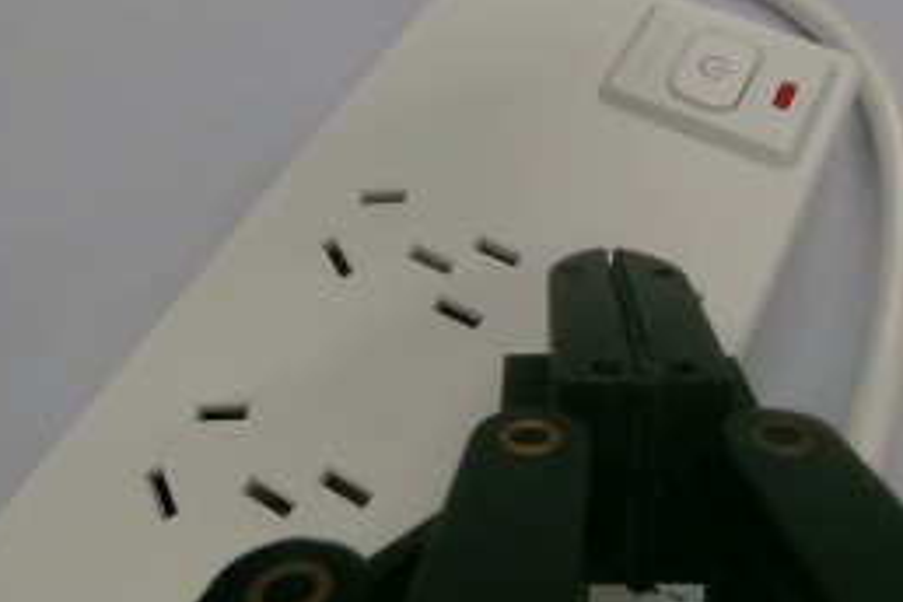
If you stood facing the lens, would the white power button seen at column 722, row 57 be on your right compared to the power strip?
no

Which direction, as seen by the camera, would carry the power strip toward the white power button seen at column 722, row 57 rather than away from it: right or left?
right

